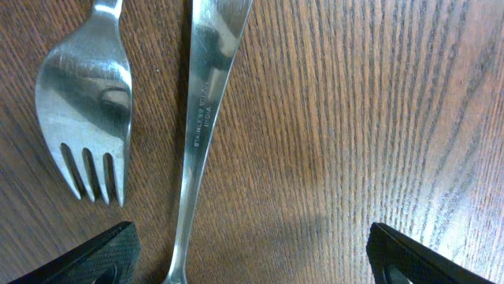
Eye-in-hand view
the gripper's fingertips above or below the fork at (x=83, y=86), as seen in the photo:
below
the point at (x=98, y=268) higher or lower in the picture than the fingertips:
lower
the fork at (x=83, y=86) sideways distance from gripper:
4.7 centimetres to the left
